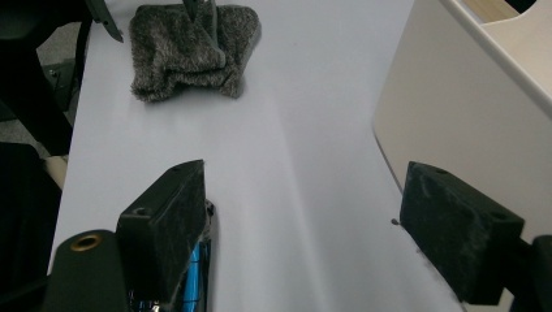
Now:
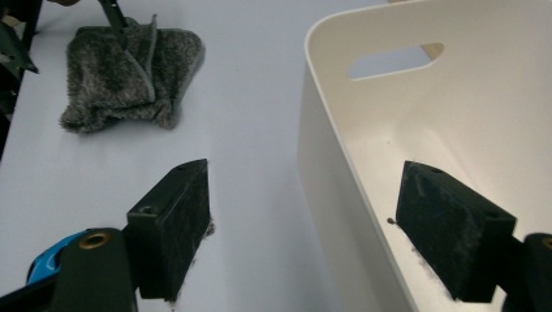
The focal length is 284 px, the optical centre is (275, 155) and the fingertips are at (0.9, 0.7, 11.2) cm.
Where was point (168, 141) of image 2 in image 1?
[234, 109]
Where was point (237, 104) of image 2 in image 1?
[300, 75]
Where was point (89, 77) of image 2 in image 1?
[162, 42]
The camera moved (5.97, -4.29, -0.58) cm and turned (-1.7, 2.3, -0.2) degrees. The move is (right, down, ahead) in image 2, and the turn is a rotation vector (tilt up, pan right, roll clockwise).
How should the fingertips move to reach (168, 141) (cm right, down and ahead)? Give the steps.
Same point in image 1: (234, 109)
Lens distortion: small
Corrected for the turn = (234, 109) rotated by (1.7, -2.3, 0.2) degrees = (222, 100)
Disparity in x = 222 - 168 = 54 px
Pixels from centre = 222 - 275 = -53 px
Depth = (focal length * move right - pixels from centre * move ahead) / disparity = (284 * 5.97 - (-53) * (-0.58)) / 54 = (1695.48 - 30.74) / 54 = 1664.74 / 54 = 30.8 cm
Right of the camera = (x - centre x) * depth / focal length = (168 - 275) * 30.8 / 284 = -11.6 cm
Down from the camera = (y - centre y) * depth / focal length = (141 - 155) * 30.8 / 284 = -1.5 cm
Offset = (right, down, depth) - fingertips = (-11.6, -1.5, 30.8) - (0.9, 0.7, 11.2) = (-12.5, -2.2, 19.6) cm
If I closed now, would that point be between the fingertips? no
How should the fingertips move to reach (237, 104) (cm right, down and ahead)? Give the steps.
Same point in image 1: (300, 75)
Lens distortion: small
Corrected for the turn = (300, 75) rotated by (1.7, -2.3, 0.2) degrees = (289, 66)
Disparity in x = 289 - 237 = 52 px
Pixels from centre = 289 - 275 = 14 px
Depth = (focal length * move right - pixels from centre * move ahead) / disparity = (284 * 5.97 - 14 * (-0.58)) / 52 = (1695.48 - (-8.12)) / 52 = 1703.6 / 52 = 32.8 cm
Right of the camera = (x - centre x) * depth / focal length = (237 - 275) * 32.8 / 284 = -4.4 cm
Down from the camera = (y - centre y) * depth / focal length = (104 - 155) * 32.8 / 284 = -5.9 cm
Offset = (right, down, depth) - fingertips = (-4.4, -5.9, 32.8) - (0.9, 0.7, 11.2) = (-5.3, -6.6, 21.6) cm
If I closed now, would that point be between the fingertips? no
